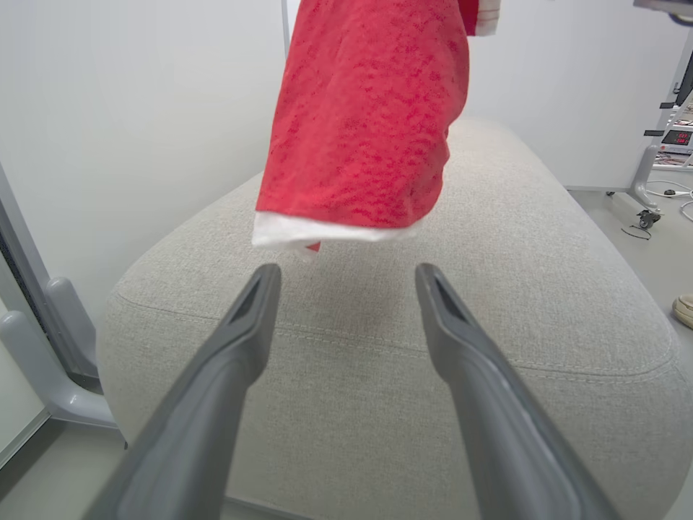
Input: Tell me if pixel (351,458) is nearer to the camera than 0.1 m.
Output: nope
Input: Depth reading at pixel (157,183)? Answer in meters. No need to be exact.
Output: roughly 0.72 m
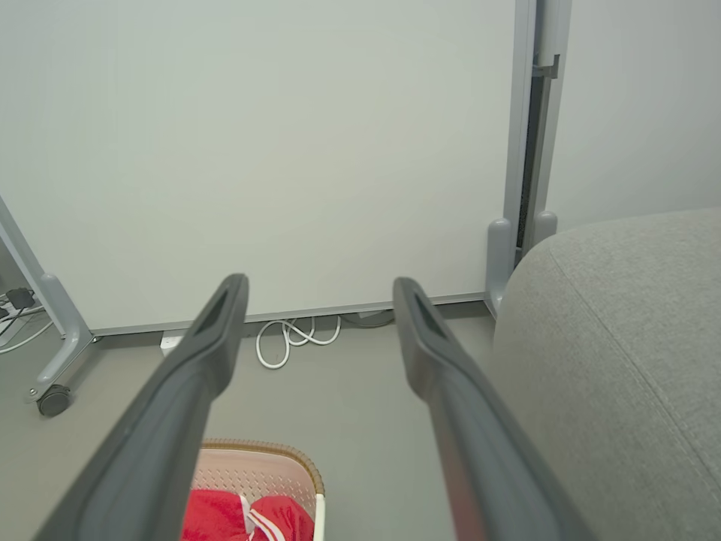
Input: Tell me if pixel (258,143) is nearer to the camera than 1 m.
Output: yep
Input: Depth reading at pixel (649,350)? Answer in meters. No need to be exact.
Output: roughly 0.27 m
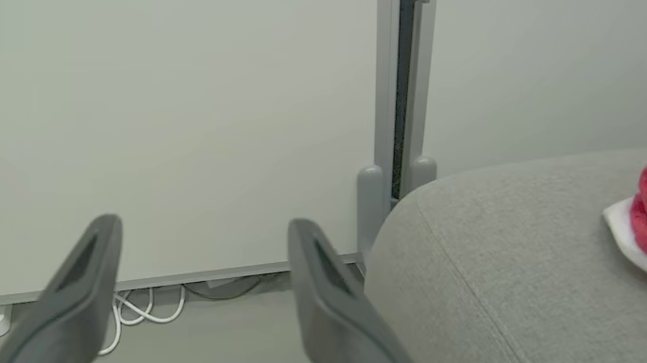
Input: Tell me if pixel (292,94) is nearer to the camera than 1 m.
Output: yep
Input: Depth reading at pixel (206,236)? Answer in meters. No need to be exact.
Output: roughly 0.74 m
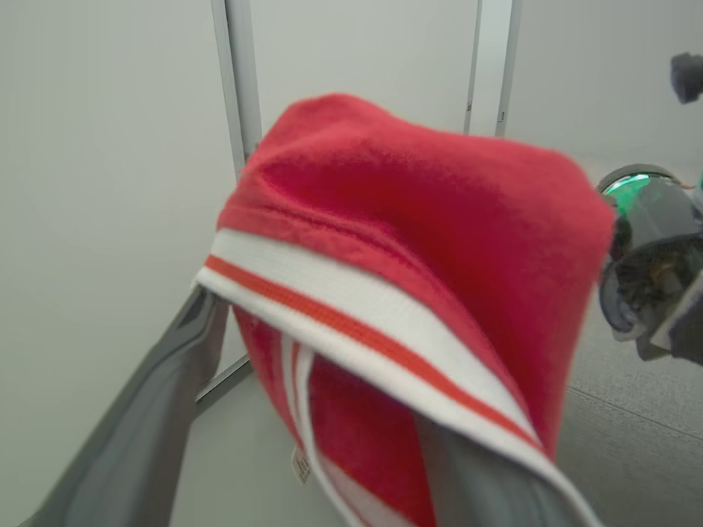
Input: Tell me if pixel (198,458) is nearer to the camera than 1 m.
Output: yep
Input: Depth reading at pixel (91,395)? Answer in meters. No need to be exact.
Output: roughly 0.50 m
